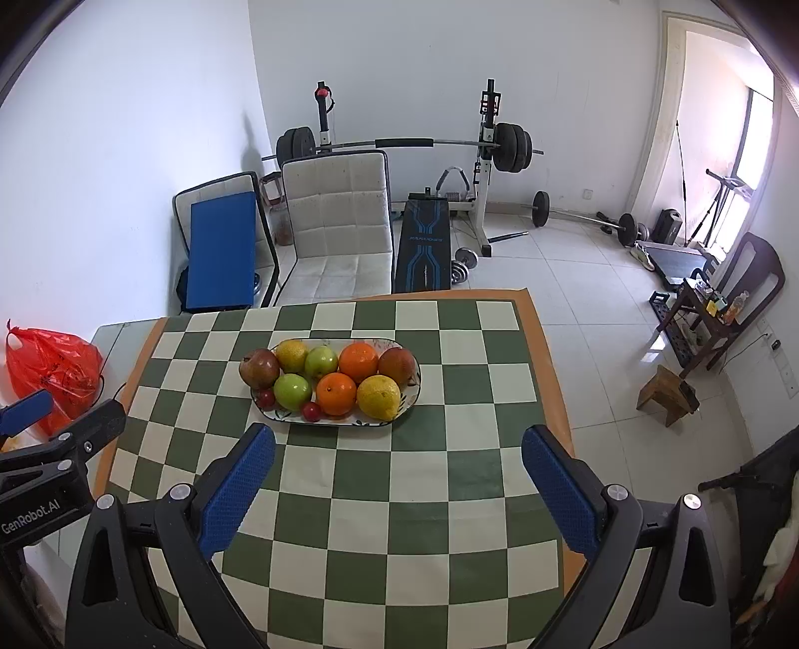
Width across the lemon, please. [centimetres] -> approx. 6.5 cm
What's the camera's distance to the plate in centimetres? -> approx. 45.1 cm
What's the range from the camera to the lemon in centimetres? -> approx. 41.2 cm
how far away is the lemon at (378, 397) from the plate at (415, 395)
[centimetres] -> approx. 6.5 cm
